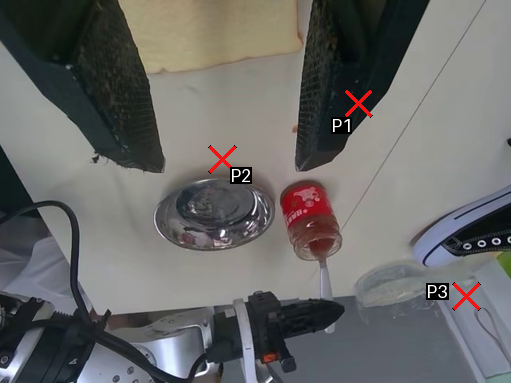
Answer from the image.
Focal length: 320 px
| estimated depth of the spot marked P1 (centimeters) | 6.6 |
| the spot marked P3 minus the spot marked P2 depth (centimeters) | 24.9 |
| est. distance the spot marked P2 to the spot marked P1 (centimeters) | 27.8 |
